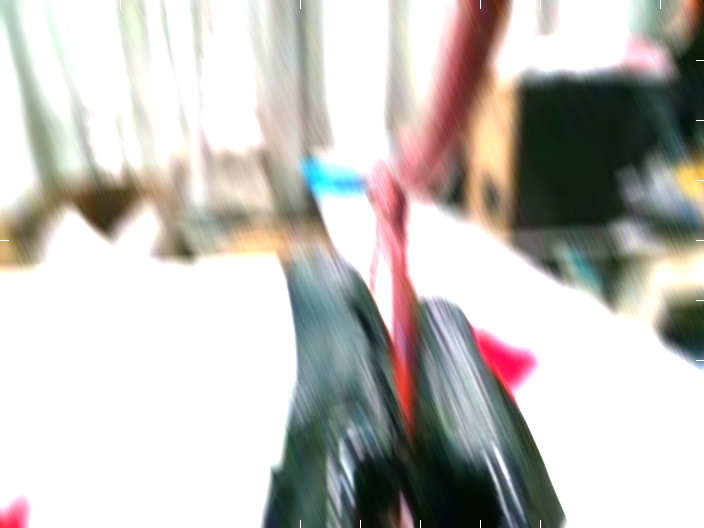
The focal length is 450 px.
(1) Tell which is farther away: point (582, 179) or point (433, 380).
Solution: Point (582, 179).
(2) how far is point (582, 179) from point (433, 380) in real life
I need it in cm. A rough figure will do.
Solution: 97 centimetres.
